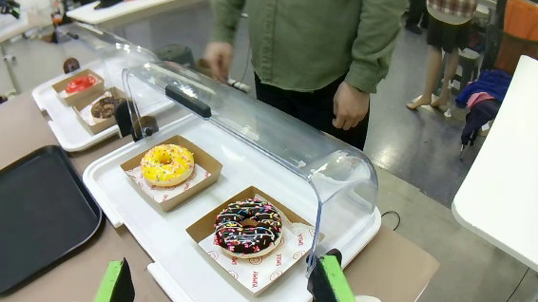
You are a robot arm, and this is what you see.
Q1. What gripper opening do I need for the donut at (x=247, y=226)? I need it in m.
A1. 0.090 metres

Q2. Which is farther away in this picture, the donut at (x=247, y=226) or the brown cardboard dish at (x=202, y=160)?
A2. the brown cardboard dish

